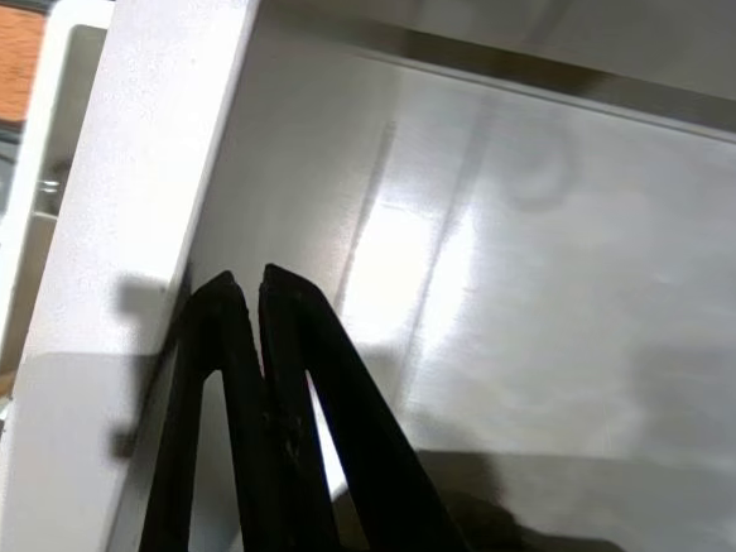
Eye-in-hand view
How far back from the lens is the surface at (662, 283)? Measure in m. about 0.875 meters
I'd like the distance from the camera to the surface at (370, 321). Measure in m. about 0.886 meters
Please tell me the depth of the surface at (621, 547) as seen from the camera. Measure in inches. about 34.4 inches
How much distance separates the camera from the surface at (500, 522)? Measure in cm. about 88.4 centimeters
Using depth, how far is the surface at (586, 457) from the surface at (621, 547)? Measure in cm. about 9.9 centimeters
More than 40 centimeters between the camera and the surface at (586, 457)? yes
